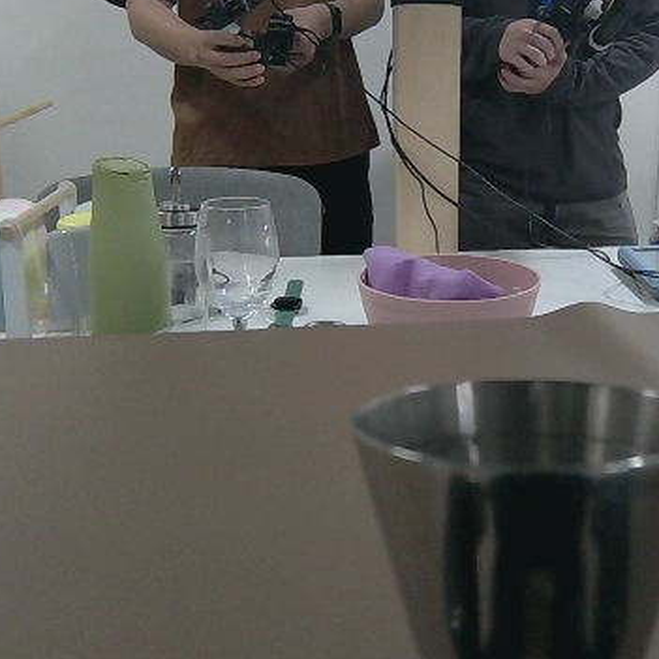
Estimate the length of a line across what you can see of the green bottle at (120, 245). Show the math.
Real size ≈ 6.0 cm
Opposite edges: (90, 247), (163, 244)
Size in the image = sqrt((163 - 90)^2 + (247 - 244)^2) = 73 px
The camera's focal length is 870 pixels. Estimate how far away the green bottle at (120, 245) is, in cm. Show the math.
Distance = focal length * real size / size in the image = 870 * 6.0 / 73 = 71.5 cm
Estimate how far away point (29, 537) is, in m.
0.42
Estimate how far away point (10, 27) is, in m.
2.35
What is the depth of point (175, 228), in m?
0.91
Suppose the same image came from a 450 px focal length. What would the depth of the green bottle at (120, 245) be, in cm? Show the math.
Distance = focal length * real size / size in the image = 450 * 6.0 / 73 = 37.0 cm
